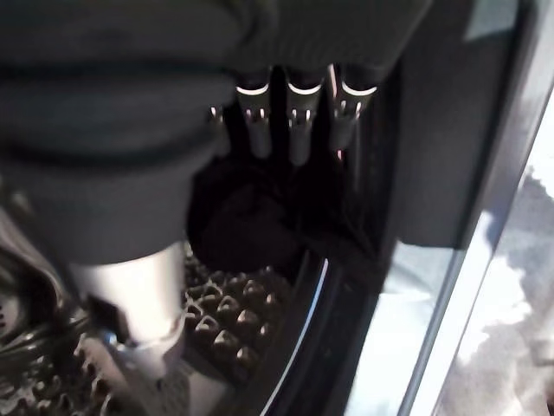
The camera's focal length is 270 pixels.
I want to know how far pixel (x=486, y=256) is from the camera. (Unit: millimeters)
Roughly 143 millimeters
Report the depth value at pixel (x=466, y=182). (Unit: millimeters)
Roughly 129 millimeters
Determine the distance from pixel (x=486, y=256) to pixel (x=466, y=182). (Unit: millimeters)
Roughly 45 millimeters
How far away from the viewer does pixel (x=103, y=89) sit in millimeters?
Roughly 47 millimeters
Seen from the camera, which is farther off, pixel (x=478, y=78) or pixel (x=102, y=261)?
Pixel (x=478, y=78)
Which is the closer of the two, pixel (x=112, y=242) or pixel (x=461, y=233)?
Pixel (x=112, y=242)
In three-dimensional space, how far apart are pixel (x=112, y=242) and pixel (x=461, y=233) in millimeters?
Roughly 152 millimeters
